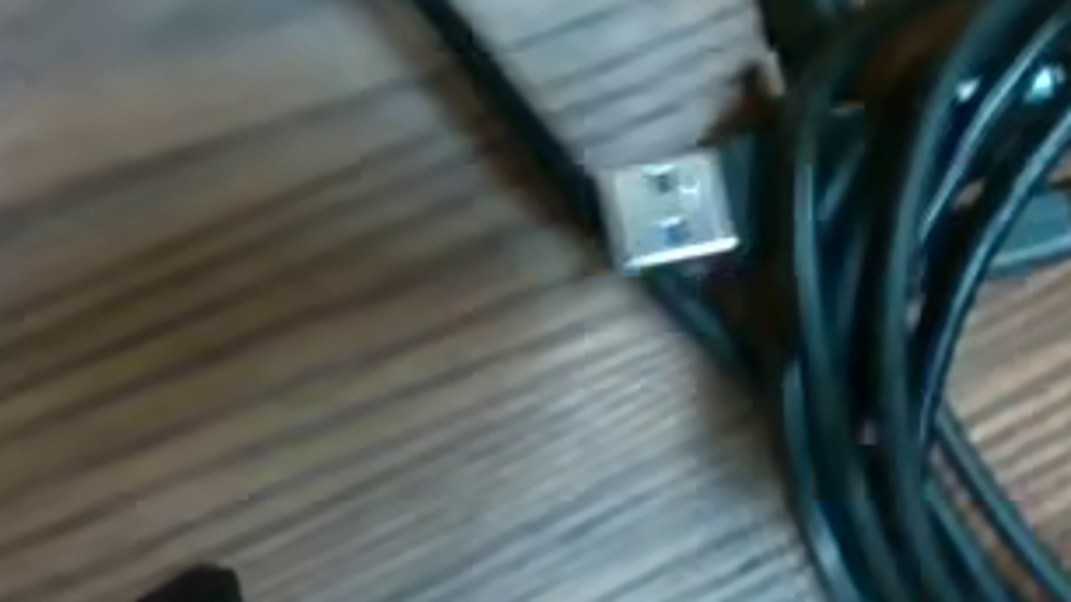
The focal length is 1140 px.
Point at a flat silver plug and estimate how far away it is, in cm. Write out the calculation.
Location: (670, 208)
Edge pixels: (606, 226), (726, 199)
Span in pixels = √((726 − 606)² + (226 − 199)²) = 123 px
Physical span ≈ 1.4 cm
Depth = focal length × physical span / span in pixels = 1140 × 1.4 / 123 = 13.0 cm
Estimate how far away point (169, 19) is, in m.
0.133
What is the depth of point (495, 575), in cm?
14.7
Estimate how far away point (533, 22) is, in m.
0.143
